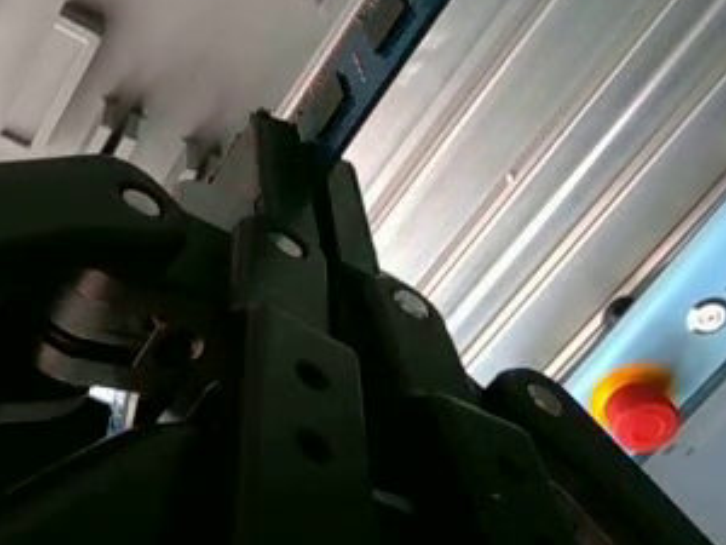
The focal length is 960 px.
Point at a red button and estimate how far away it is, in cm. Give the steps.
Pixel: (642, 417)
Edge pixels: (622, 389), (662, 447)
Size in pixels = sqrt((662 - 622)**2 + (447 - 389)**2) = 70 px
Actual size ~ 3.1 cm
Depth = focal length * actual size / size in pixels = 960 * 3.1 / 70 = 42.5 cm
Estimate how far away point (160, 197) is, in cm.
12.5
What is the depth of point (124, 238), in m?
0.110
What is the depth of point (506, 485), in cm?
9.4
